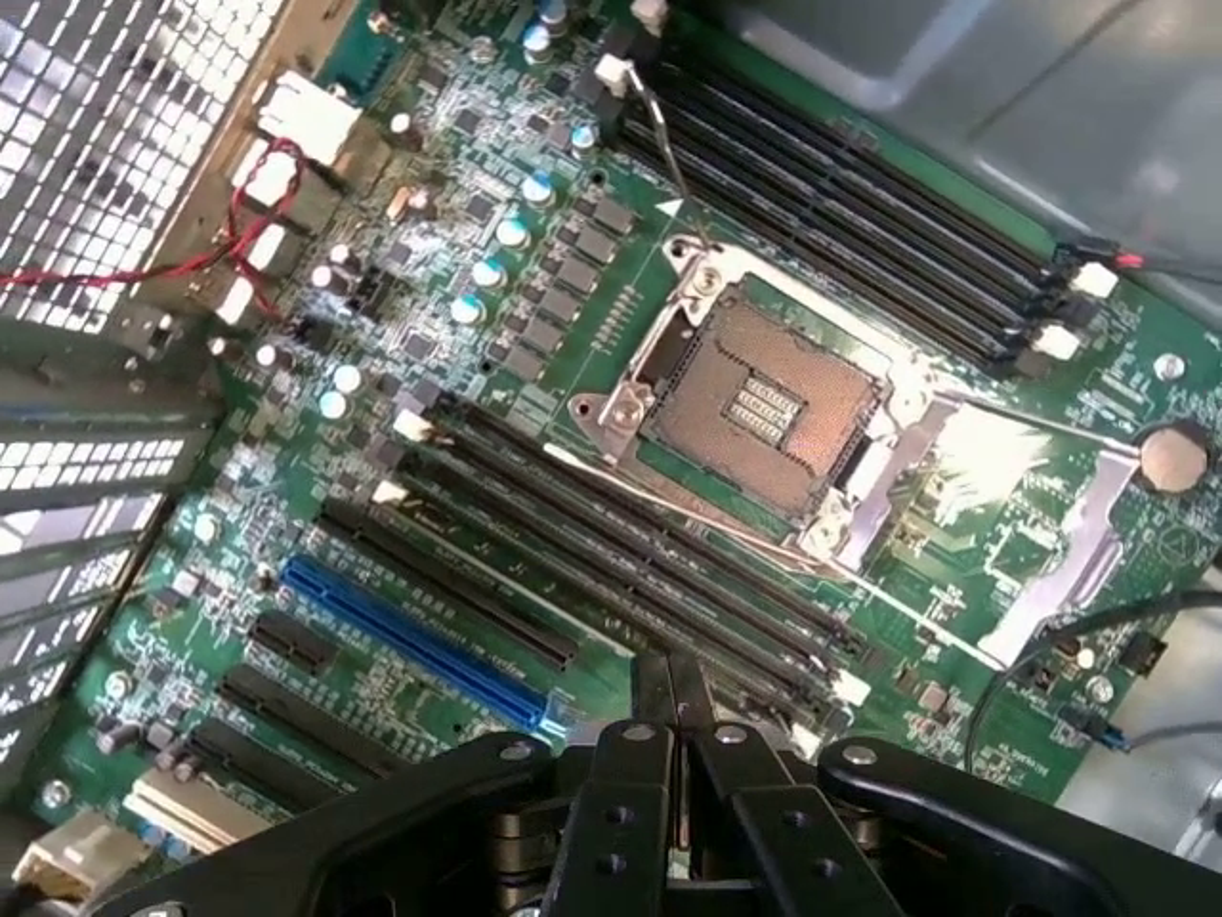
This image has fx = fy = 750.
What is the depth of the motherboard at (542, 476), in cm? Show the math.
Real span ≈ 23.9 cm
Endpoints: (217, 365), (1026, 643)
Apparent span = √((1026 − 217)² + (643 − 365)²) = 855 px
Distance = focal length × real span ÷ apparent span = 750 × 23.9 ÷ 855 = 21.0 cm
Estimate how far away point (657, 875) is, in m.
0.074
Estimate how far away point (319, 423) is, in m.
0.234
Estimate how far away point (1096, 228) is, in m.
0.213
